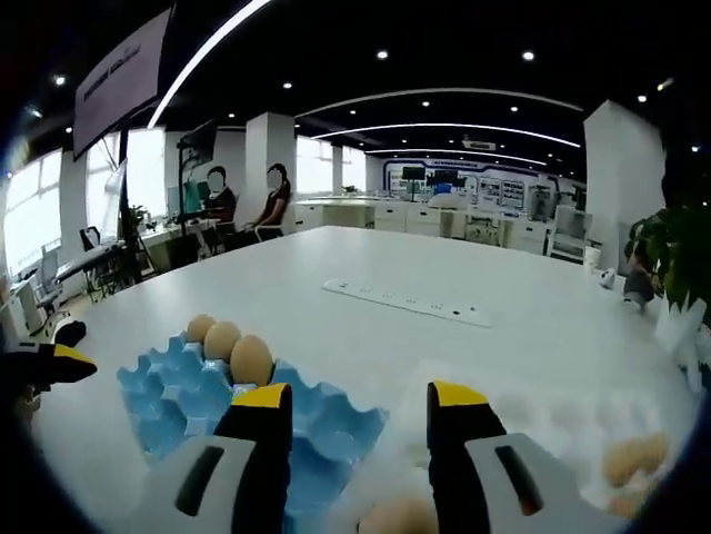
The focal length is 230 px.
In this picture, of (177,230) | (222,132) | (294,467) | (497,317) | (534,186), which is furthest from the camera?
(534,186)

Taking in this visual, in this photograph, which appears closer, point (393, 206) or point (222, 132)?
point (393, 206)

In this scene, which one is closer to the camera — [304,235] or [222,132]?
[304,235]

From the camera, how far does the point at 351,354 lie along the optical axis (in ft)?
0.832

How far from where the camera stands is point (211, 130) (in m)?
1.200

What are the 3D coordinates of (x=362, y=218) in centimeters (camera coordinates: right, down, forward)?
(6.0, -100.3, 400.1)

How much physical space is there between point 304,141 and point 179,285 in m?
6.137

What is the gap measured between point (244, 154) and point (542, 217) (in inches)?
227.99

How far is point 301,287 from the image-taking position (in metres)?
0.431

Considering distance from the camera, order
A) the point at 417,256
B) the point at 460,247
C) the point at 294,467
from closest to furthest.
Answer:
the point at 294,467
the point at 417,256
the point at 460,247

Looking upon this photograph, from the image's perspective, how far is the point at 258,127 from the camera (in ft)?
11.554

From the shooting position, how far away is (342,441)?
13.0cm

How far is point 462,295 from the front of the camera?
39.8 cm

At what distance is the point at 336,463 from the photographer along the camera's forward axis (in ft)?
0.354

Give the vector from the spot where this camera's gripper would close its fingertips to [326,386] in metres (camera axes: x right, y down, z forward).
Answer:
(-0.037, 0.030, 0.038)

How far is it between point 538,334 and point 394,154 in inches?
272.91

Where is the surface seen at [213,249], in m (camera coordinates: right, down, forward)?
(-1.420, -0.259, 1.967)

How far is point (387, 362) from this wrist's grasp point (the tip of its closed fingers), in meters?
0.121

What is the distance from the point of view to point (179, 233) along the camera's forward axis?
5.042 ft

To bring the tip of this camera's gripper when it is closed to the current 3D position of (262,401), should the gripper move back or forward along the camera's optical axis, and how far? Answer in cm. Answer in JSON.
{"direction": "back", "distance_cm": 4.9}

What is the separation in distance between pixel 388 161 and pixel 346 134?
1.456 metres

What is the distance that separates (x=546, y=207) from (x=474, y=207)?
1.057 m

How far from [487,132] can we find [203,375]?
21.617 ft

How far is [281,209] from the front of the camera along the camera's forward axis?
7.175 ft

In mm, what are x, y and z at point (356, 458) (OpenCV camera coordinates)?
(-2, 107, 107)

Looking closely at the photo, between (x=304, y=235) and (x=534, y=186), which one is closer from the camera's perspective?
(x=304, y=235)

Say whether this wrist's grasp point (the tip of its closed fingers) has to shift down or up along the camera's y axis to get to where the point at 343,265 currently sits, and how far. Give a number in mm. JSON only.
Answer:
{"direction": "up", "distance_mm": 81}
